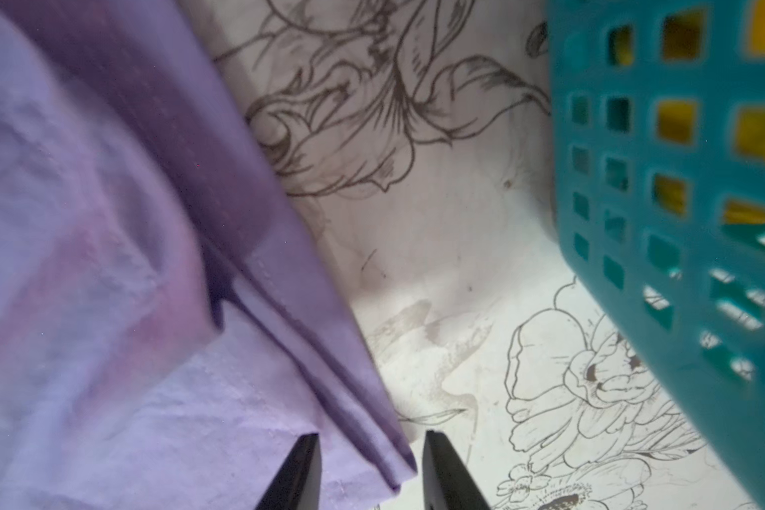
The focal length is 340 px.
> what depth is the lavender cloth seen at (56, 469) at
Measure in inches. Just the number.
3.8
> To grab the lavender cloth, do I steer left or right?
left
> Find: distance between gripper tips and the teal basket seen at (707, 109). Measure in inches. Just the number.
3.8
